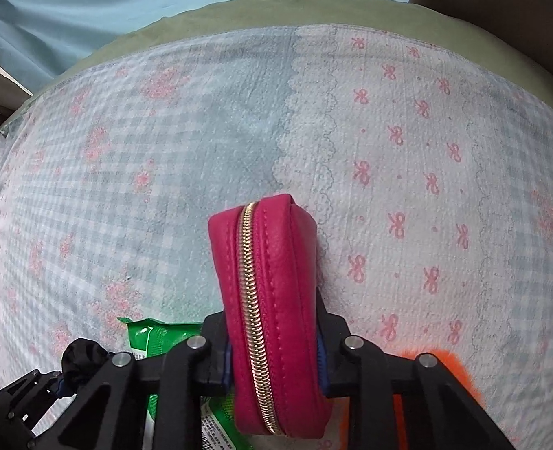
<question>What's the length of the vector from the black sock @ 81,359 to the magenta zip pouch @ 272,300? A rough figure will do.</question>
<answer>approx. 17 centimetres</answer>
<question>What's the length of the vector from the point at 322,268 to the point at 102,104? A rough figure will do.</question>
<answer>approx. 29 centimetres</answer>
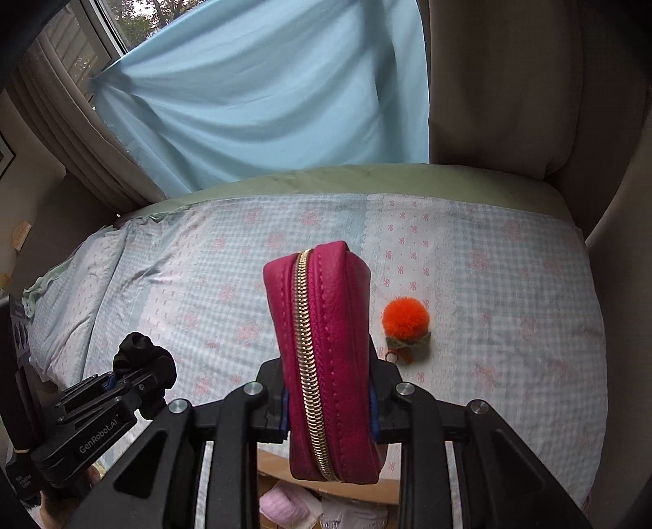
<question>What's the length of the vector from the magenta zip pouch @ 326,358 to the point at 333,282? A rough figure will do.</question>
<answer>approx. 3 centimetres</answer>
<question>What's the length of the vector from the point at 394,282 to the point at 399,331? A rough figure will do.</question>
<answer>approx. 12 centimetres</answer>
